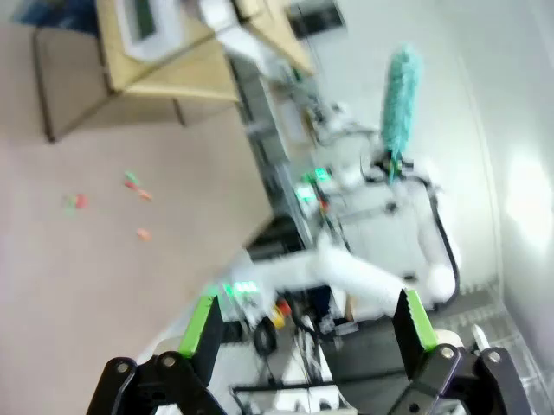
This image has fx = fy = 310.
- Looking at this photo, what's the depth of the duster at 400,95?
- 0.6 m
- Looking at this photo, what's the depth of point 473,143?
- 3.2 m
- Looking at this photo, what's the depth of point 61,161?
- 0.4 m
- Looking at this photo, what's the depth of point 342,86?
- 3.4 m
